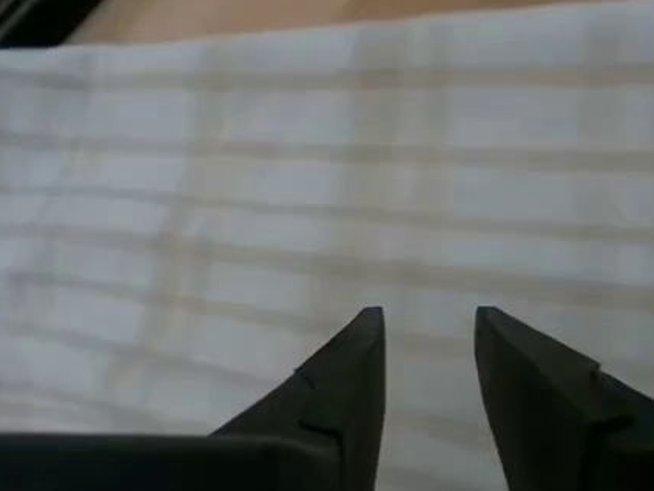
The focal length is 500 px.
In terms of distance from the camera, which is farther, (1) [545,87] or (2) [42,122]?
(2) [42,122]

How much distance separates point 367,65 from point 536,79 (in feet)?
0.19

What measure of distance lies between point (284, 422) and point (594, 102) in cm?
13.4

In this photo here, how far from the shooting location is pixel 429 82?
0.17 meters

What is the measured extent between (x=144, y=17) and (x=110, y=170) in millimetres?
75

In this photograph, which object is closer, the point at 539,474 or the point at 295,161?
the point at 539,474

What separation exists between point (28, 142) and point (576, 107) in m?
0.23

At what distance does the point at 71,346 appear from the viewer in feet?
0.62

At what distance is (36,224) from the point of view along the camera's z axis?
217 millimetres

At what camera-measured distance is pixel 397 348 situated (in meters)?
0.14

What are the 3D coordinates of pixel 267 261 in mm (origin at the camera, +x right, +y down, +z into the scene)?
(-19, 5, 169)

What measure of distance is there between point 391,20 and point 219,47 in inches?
2.84

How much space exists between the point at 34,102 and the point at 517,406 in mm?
248

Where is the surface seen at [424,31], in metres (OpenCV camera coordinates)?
(0.035, -0.075, 0.173)

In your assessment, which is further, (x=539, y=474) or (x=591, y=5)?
(x=591, y=5)

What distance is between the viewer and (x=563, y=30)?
152 millimetres

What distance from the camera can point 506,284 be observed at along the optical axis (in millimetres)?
137

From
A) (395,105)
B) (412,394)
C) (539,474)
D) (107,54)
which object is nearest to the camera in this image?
(539,474)

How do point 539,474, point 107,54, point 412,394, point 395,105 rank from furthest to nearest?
point 107,54 > point 395,105 > point 412,394 > point 539,474

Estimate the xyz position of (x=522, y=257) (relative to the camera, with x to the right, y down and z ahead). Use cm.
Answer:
(5.6, 0.3, 13.7)

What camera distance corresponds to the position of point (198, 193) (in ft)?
0.62

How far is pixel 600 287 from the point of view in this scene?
0.13 meters

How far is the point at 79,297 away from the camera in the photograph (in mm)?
196
